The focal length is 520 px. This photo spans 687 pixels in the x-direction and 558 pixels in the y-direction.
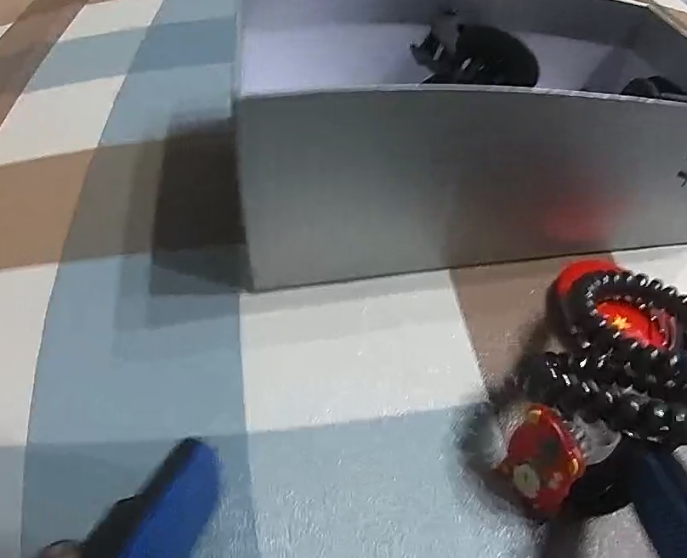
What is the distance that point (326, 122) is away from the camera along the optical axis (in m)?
0.112

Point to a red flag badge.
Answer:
[618, 322]

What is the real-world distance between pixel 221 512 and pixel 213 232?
89 millimetres

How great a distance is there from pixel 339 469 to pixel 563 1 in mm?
199

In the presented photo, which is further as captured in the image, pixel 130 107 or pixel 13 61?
pixel 13 61

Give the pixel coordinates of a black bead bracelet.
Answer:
(652, 352)

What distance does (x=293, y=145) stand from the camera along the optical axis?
11.5 centimetres

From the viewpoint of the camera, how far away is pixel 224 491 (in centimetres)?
11.5

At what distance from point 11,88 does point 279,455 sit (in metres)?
0.250

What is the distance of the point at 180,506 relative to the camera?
9.0cm

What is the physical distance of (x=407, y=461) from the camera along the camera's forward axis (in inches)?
4.77

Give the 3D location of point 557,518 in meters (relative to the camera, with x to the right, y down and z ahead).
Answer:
(0.051, 0.059, 0.111)

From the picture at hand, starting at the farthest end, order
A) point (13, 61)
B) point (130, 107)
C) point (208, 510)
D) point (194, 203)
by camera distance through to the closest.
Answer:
point (13, 61) > point (130, 107) > point (194, 203) > point (208, 510)

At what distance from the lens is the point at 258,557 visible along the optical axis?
105mm

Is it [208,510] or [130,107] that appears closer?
[208,510]

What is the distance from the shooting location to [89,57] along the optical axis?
0.819 feet

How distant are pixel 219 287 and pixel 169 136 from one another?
0.084 meters

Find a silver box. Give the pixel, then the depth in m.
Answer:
(473, 182), 0.133 m

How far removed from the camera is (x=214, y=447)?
122 mm

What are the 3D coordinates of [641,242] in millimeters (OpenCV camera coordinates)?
(108, -14, 169)
